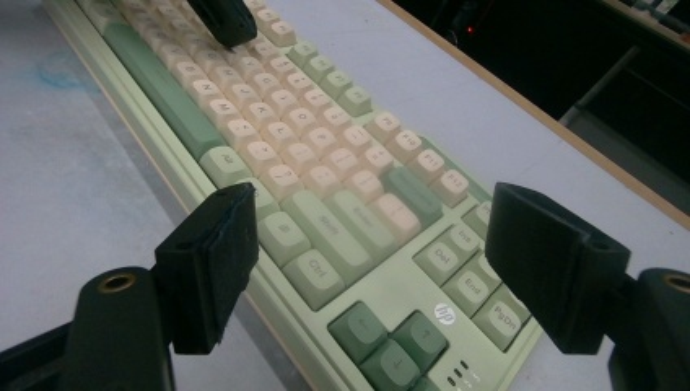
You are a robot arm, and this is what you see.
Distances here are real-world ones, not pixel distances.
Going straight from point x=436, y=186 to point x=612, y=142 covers one thousand five hundred ninety-three millimetres.
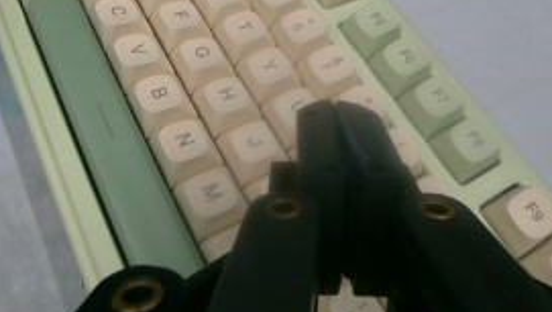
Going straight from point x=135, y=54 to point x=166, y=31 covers fifteen millimetres.
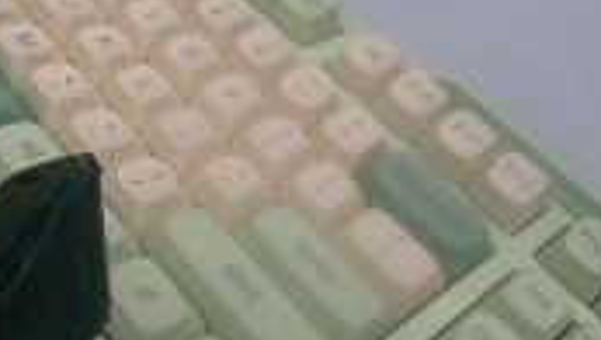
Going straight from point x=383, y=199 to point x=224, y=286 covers fifty-two millimetres.
